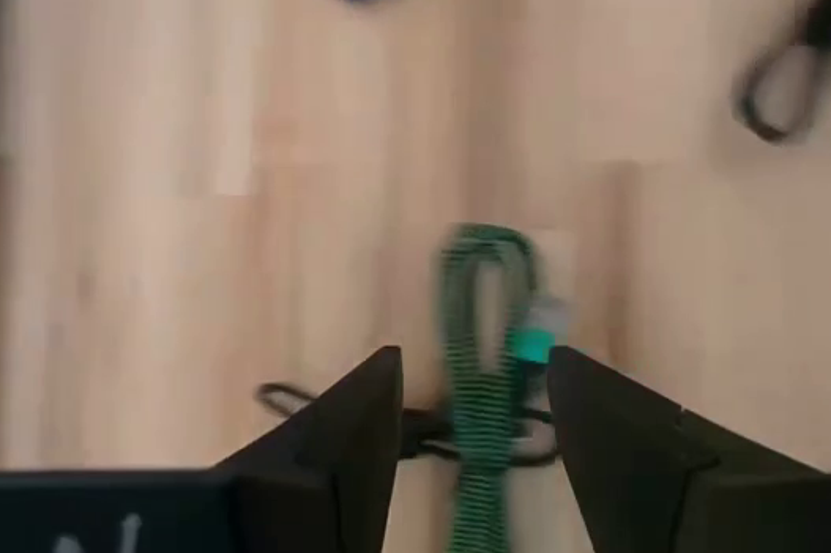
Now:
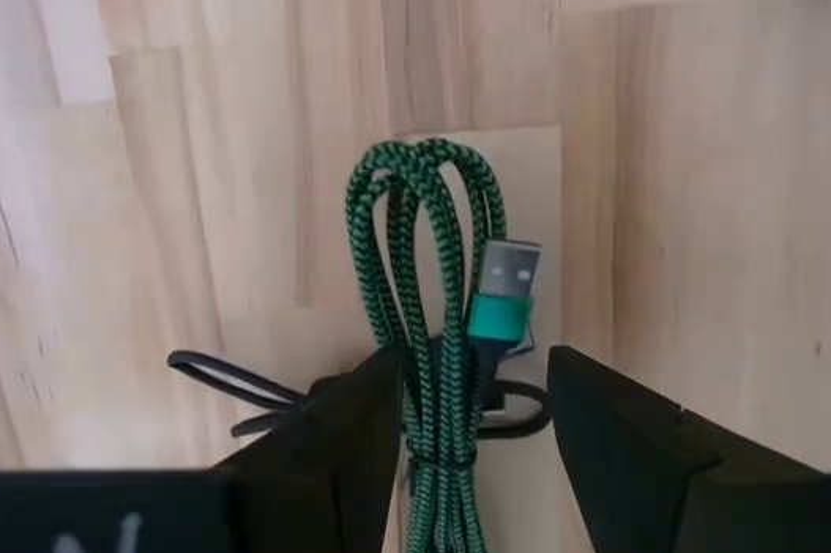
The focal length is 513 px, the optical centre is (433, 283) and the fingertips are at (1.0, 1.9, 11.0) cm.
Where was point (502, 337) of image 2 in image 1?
[534, 360]
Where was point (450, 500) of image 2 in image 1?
[481, 506]
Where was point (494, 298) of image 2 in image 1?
[531, 330]
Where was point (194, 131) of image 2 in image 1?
[310, 223]
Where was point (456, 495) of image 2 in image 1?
[486, 501]
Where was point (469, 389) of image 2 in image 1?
[508, 404]
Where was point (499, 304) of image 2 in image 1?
[534, 335]
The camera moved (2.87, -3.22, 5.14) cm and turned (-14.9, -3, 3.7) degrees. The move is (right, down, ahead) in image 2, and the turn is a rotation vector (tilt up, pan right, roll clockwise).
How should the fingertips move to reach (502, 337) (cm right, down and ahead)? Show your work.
In image 1: (534, 360)
Lens distortion: small
Without the rotation = (534, 360) rotated by (14.9, 3, -3.7) degrees = (562, 218)
Disparity in y = 218 - 337 = -119 px
Pixels from centre = 218 - 283 = -65 px
Depth = (focal length * move down - pixels from centre * move ahead) / disparity = (513 * (-3.22) - (-65) * 5.14) / (-119) = (-1651.86 - (-334.1)) / (-119) = -1317.76 / (-119) = 11.1 cm
Right of the camera = (x - centre x) * depth / focal length = (502 - 433) * 11.1 / 513 = 1.5 cm
Down from the camera = (y - centre y) * depth / focal length = (337 - 283) * 11.1 / 513 = 1.2 cm
From the fingertips = (right, down, depth) - fingertips = (1.5, 1.2, 11.1) - (1.0, 1.9, 11.0) = (0.5, -0.7, 0.1) cm
Between the fingers? yes
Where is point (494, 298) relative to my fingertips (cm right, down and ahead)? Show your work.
In image 1: (531, 330)
Lens distortion: small
Without the rotation = (531, 330) rotated by (14.9, 3, -3.7) degrees = (559, 188)
Disparity in y = 188 - 298 = -110 px
Pixels from centre = 188 - 283 = -95 px
Depth = (focal length * move down - pixels from centre * move ahead) / disparity = (513 * (-3.22) - (-95) * 5.14) / (-110) = (-1651.86 - (-488.3)) / (-110) = -1163.56 / (-110) = 10.6 cm
Right of the camera = (x - centre x) * depth / focal length = (494 - 433) * 10.6 / 513 = 1.3 cm
Down from the camera = (y - centre y) * depth / focal length = (298 - 283) * 10.6 / 513 = 0.3 cm
From the fingertips = (right, down, depth) - fingertips = (1.3, 0.3, 10.6) - (1.0, 1.9, 11.0) = (0.3, -1.6, -0.4) cm
Between the fingers? maybe
